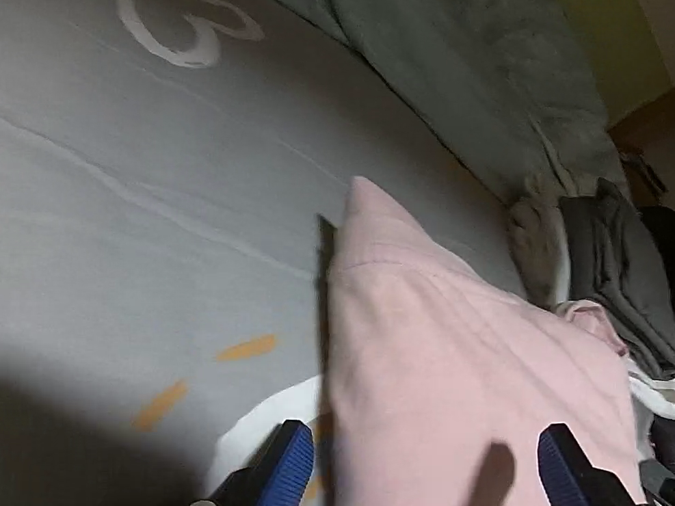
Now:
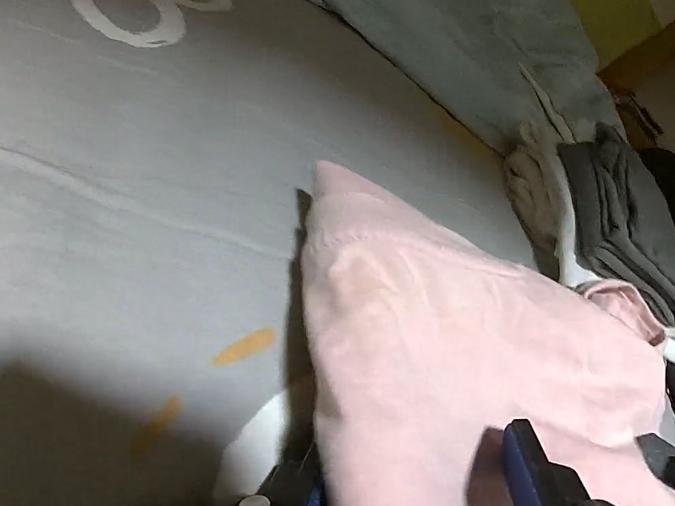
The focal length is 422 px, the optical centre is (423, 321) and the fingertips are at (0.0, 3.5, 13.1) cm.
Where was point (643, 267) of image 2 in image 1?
[632, 319]
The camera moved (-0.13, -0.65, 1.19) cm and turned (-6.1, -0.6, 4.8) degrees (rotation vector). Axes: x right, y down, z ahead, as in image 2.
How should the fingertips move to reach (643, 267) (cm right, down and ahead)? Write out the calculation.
In image 1: (632, 319)
Lens distortion: too large to triangulate
Estimated depth ≈ 30.2 cm
Right of the camera ≈ 17.7 cm
Down from the camera ≈ -4.3 cm
Offset = (right, down, depth) - fingertips = (17.7, -4.3, 30.2) - (0.0, 3.5, 13.1) = (17.7, -7.8, 17.1) cm
Would closing now pinch that exact spot? no
